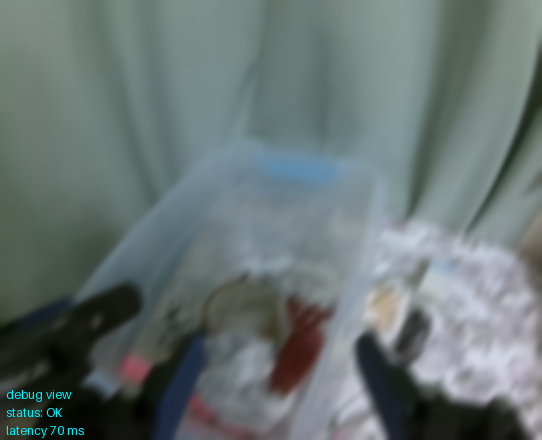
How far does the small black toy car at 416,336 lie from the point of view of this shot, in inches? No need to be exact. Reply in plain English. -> It's about 10 inches away.
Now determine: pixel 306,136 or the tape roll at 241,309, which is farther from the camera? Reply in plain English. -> Probably pixel 306,136.
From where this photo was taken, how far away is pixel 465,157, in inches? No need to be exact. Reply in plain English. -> Its depth is about 12 inches.
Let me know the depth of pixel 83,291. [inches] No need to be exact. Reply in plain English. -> Maybe 7 inches.
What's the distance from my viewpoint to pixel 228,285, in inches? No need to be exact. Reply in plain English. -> The camera is 12 inches from pixel 228,285.
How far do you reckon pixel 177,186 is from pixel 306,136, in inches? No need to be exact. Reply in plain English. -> ~9 inches
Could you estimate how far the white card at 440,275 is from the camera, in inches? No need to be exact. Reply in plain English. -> Somewhere near 13 inches.
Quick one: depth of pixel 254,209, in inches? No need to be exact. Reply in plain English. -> It's 15 inches away.
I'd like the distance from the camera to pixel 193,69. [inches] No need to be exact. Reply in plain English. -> Pixel 193,69 sits about 13 inches away.
